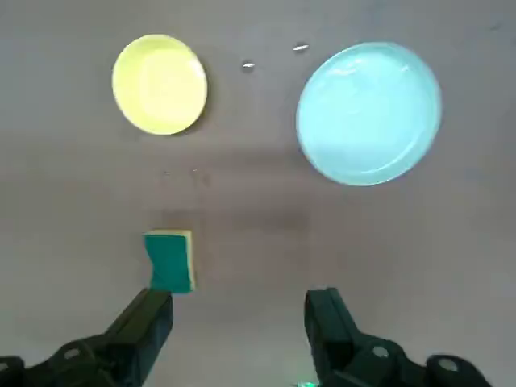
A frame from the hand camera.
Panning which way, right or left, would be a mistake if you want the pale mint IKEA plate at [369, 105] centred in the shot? left
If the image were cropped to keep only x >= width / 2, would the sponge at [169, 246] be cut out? yes
